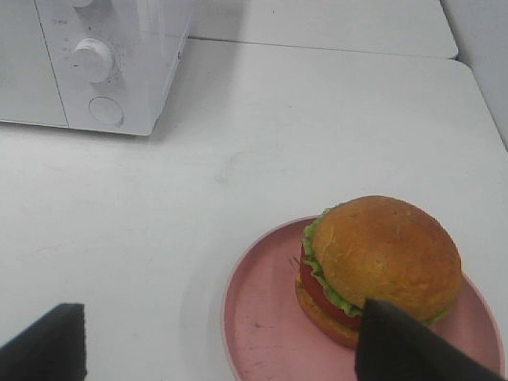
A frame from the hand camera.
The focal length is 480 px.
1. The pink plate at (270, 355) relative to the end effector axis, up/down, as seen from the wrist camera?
Offset is 6.6 in down.
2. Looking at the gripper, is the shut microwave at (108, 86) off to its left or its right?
Left.
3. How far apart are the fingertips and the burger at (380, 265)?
About 9.0 in.
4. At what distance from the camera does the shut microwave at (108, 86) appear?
I'd say 19.0 in.
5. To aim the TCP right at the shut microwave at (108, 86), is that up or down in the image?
Go up to aim at the shut microwave at (108, 86).
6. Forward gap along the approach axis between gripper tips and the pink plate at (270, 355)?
Around 8.2 in forward.
